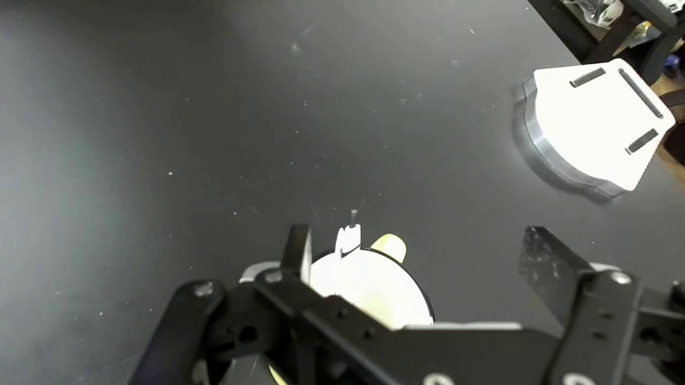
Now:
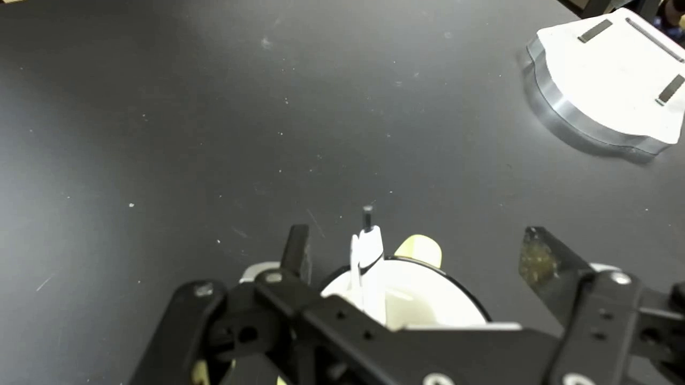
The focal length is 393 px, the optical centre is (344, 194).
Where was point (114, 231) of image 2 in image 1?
[155, 193]
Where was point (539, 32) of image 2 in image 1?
[536, 72]
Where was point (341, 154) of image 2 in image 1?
[343, 156]
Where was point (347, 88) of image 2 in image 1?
[358, 99]
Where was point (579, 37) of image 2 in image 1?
[571, 82]
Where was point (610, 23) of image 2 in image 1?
[603, 72]
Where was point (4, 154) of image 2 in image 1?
[74, 117]
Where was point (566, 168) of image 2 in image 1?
[533, 196]
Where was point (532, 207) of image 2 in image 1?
[495, 226]
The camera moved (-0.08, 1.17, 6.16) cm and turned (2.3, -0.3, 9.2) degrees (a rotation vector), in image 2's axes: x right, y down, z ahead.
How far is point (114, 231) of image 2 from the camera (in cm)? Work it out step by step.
Match in image 1: (155, 193)
Lens distortion: small
With the camera's turn undone = (155, 193) rotated by (-2.3, 0.3, -9.2) degrees = (161, 239)
Shift in x = 161 - 114 = 47 px
Pixels from centre = 161 - 344 = -183 px
Depth = (focal length * move right - pixels from centre * move ahead) / shift = (393 * (-0.08) - (-183) * 6.16) / 47 = (-31.44 - (-1127.28)) / 47 = 1095.84 / 47 = 23.3 cm
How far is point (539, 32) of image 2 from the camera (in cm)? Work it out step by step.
Match in image 1: (536, 72)
Lens distortion: small
With the camera's turn undone = (536, 72) rotated by (-2.3, 0.3, -9.2) degrees = (516, 60)
Shift in y = 60 - 32 = 28 px
Pixels from centre = 60 - 194 = -134 px
Depth = (focal length * move down - pixels from centre * move ahead) / shift = (393 * 1.17 - (-134) * 6.16) / 28 = (459.81 - (-825.44)) / 28 = 1285.25 / 28 = 45.9 cm
